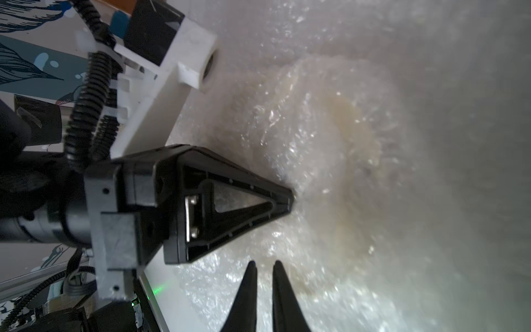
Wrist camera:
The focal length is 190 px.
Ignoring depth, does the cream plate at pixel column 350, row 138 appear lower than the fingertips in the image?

No.

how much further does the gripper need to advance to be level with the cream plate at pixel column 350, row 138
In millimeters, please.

40 millimeters.

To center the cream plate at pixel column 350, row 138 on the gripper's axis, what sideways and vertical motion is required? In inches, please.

1.9 inches right, 2.1 inches up.

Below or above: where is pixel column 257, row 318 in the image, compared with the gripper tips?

Below.

